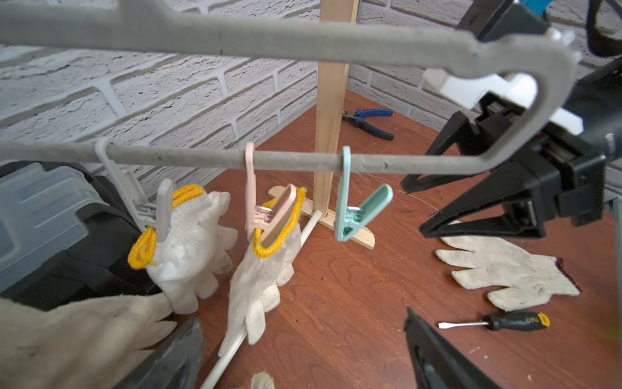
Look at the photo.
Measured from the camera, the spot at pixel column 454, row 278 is 36.7 cm away.
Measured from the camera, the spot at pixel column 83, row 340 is 17.8 cm away.
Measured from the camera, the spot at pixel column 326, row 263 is 37.8 cm away.
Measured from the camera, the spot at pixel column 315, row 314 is 33.3 cm away.
